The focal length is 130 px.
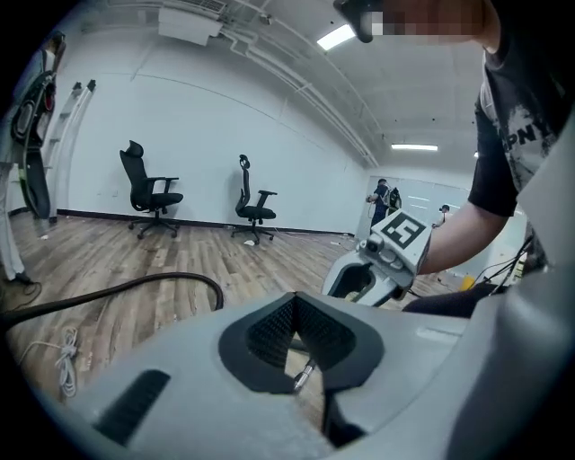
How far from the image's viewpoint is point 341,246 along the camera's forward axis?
2838 millimetres

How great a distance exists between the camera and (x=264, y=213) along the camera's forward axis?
200.5 centimetres

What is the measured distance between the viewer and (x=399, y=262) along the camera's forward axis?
0.164 m

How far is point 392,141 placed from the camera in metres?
3.457

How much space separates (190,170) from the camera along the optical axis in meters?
1.635

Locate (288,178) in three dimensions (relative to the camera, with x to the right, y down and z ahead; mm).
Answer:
(-66, -1005, 2727)

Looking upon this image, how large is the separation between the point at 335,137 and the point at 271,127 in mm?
2003

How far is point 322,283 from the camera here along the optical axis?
1.152 meters

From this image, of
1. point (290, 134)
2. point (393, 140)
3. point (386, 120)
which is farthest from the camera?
point (393, 140)

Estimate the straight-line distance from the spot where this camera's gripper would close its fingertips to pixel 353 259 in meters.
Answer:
0.141

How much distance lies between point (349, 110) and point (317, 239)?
342.6cm

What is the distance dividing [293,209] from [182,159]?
89.43 inches

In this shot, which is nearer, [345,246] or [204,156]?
[204,156]

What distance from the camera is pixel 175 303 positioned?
21.52 inches

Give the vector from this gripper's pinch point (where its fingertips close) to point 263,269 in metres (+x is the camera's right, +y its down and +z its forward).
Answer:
(-0.268, 0.348, 1.087)

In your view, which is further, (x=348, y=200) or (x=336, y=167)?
(x=348, y=200)

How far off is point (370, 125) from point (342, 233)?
11.905ft

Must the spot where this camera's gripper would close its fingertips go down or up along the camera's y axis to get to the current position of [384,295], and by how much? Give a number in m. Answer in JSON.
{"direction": "down", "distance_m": 0.040}

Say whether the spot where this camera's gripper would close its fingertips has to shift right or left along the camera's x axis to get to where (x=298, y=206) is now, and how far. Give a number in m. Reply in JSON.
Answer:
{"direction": "right", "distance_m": 0.147}

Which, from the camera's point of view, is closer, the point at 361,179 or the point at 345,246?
the point at 345,246

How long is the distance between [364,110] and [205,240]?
471.5cm

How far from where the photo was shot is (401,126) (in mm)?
2651

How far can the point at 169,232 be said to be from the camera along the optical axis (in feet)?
4.605

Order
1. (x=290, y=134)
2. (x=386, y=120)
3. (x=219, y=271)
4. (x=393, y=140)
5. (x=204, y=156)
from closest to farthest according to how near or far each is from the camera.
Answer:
(x=219, y=271) → (x=204, y=156) → (x=290, y=134) → (x=386, y=120) → (x=393, y=140)

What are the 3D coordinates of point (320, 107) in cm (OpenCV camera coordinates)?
(58.4, -247.0, 223.3)

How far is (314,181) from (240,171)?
1803 mm

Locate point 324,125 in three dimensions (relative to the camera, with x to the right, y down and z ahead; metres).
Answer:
(0.834, -2.583, 2.931)
